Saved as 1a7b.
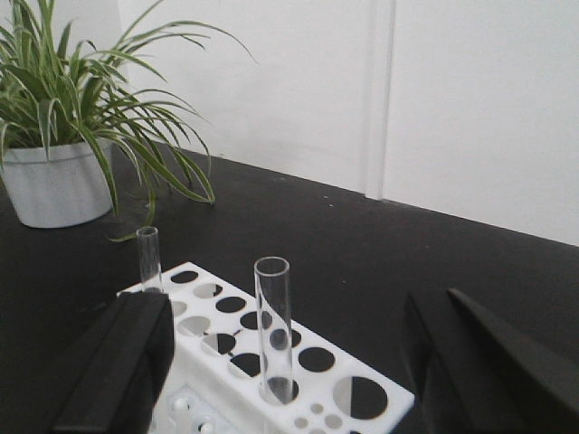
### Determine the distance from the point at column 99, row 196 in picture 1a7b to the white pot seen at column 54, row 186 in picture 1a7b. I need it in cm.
6.4 cm

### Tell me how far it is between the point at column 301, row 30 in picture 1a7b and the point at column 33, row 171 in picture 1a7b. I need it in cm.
49.1 cm

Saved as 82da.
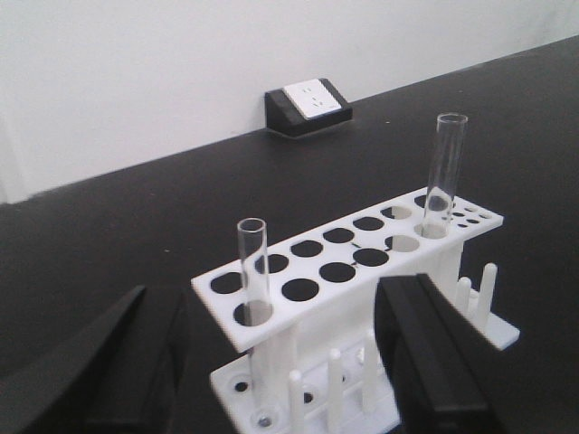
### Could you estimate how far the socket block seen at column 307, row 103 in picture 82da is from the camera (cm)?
81.7 cm

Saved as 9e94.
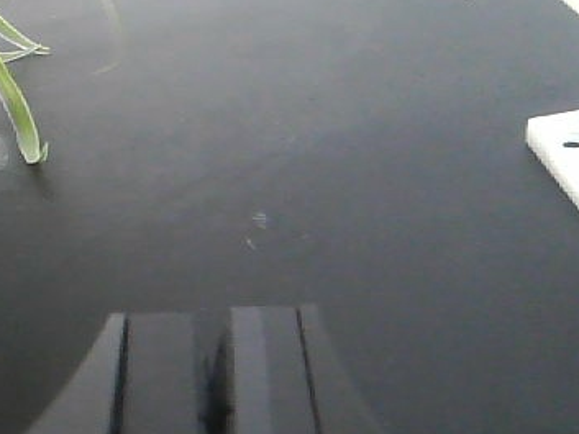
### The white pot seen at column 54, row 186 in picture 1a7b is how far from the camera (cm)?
64.3 cm

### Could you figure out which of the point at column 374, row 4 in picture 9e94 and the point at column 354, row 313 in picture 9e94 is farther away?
the point at column 374, row 4 in picture 9e94

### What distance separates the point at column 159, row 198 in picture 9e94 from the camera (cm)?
42.0 cm

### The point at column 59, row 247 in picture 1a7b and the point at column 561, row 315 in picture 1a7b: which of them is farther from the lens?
the point at column 59, row 247 in picture 1a7b

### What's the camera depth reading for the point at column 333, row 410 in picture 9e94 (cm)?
9.6 cm

